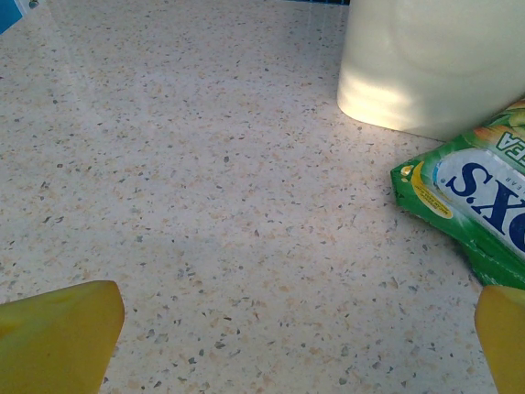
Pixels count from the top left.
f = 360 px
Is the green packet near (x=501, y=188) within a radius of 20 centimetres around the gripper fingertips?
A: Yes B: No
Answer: A
